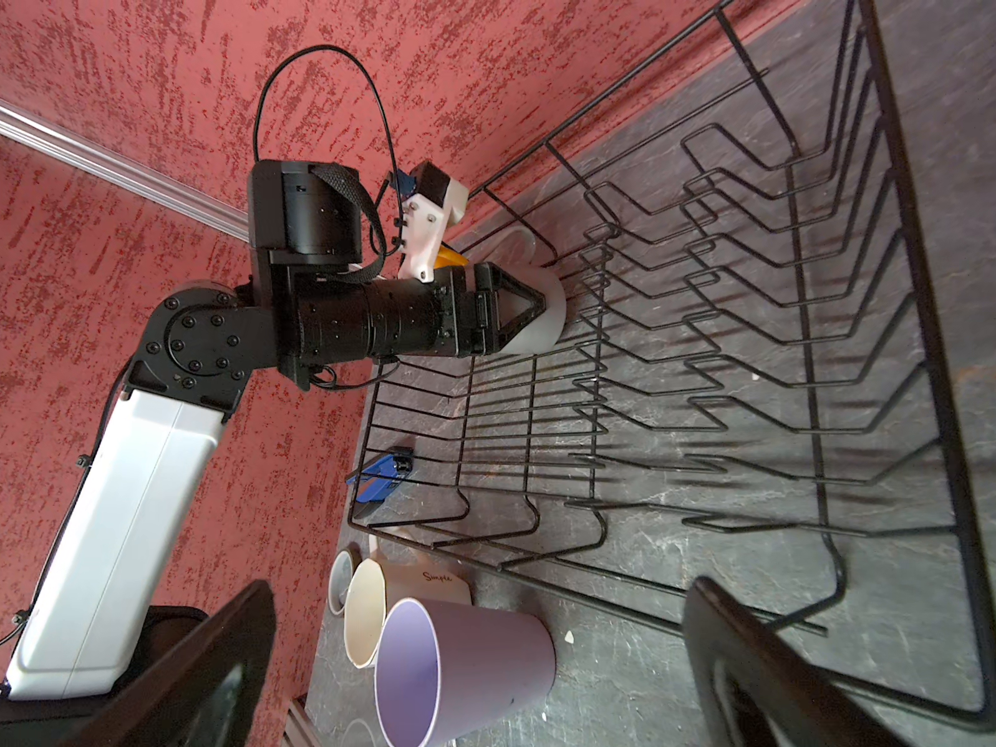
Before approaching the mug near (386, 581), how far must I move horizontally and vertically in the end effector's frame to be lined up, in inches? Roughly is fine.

Go 3 inches to the left and 10 inches down.

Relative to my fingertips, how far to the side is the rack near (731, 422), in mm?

Should be 183 millimetres to the right.

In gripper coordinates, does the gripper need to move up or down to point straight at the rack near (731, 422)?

It's down.

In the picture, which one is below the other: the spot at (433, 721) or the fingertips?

In the picture, the spot at (433, 721) is below the fingertips.

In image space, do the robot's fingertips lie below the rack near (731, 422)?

Yes.

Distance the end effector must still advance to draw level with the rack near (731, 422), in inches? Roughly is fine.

7 inches.

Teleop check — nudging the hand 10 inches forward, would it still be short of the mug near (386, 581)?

No.

